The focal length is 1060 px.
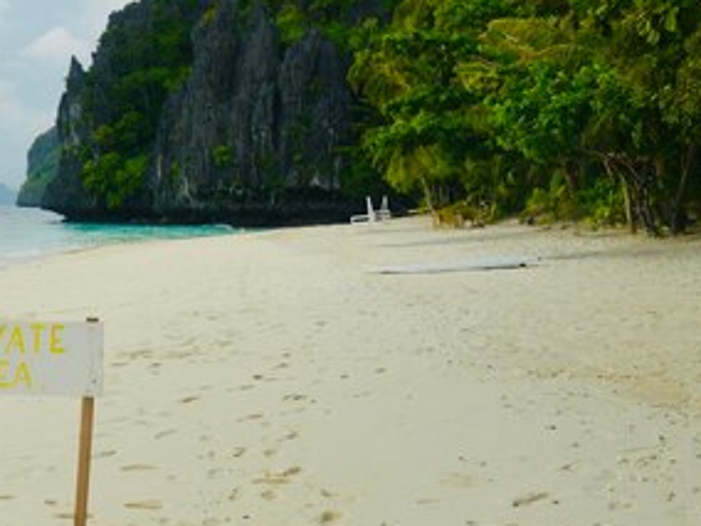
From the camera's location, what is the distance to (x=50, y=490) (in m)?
5.60

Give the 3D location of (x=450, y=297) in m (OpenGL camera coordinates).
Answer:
(1.24, -0.44, -13.51)

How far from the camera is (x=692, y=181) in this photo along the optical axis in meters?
23.0

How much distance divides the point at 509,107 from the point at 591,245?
3410mm

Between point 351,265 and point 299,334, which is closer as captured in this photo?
point 299,334

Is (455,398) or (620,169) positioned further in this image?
(620,169)

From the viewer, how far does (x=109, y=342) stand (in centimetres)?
1067

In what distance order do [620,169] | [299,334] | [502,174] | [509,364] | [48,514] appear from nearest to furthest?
[48,514]
[509,364]
[299,334]
[620,169]
[502,174]

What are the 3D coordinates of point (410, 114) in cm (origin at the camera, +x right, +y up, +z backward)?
(151, 380, -2778)

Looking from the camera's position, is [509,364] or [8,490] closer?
[8,490]

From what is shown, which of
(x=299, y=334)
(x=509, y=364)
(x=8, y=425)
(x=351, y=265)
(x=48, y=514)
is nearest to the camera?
(x=48, y=514)

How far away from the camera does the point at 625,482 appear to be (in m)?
5.53

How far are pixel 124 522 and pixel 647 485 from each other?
263cm

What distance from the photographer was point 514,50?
77.7ft

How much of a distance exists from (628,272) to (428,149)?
49.9 feet

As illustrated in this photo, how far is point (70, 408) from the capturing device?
24.5 feet

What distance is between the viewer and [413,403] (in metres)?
7.27

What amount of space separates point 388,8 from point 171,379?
73.9 meters

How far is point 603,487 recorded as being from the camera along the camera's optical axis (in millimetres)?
5450

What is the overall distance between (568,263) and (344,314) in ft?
23.2

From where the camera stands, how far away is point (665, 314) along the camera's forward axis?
1143 cm

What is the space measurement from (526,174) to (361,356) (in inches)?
991

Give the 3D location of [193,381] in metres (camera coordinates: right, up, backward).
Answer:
(-1.23, -0.93, -8.22)
